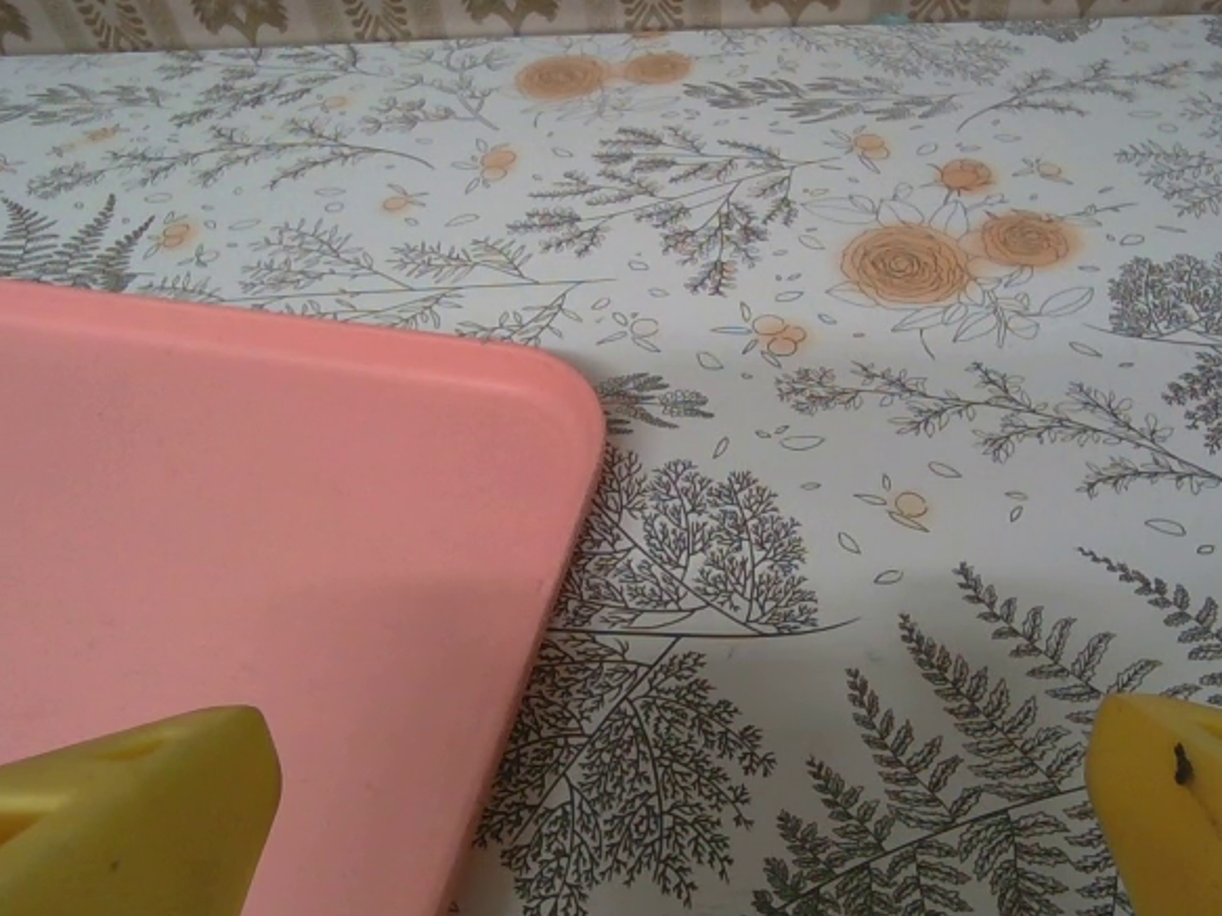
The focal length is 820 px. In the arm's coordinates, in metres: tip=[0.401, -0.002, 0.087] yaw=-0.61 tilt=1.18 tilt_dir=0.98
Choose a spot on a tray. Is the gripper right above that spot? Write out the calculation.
Tray: pixel (304, 518)
Spot straight below the gripper: (702, 897)
Offset right in the picture ≈ -0.095 m
Offset up in the picture ≈ 0.084 m
Picture right, in the arm's axes = (cos(yaw), sin(yaw)) = (cos(-0.61), sin(-0.61)) = (0.820, -0.573)
Picture up, in the arm's axes = (-sin(yaw), cos(yaw)) = (0.573, 0.820)
Move = offset right × picture right + offset up × picture up = -0.095 × (0.820, -0.573) + 0.084 × (0.573, 0.820) = (-0.030, 0.123) m
New position = tip + move = (0.401, -0.002) + (-0.030, 0.123) = (0.371, 0.121) m
Distance to move = √((-0.030)² + 0.123²) = 0.127 m
Lined up (within 0.02 m)? 0.127 ≥ 0.02, so no
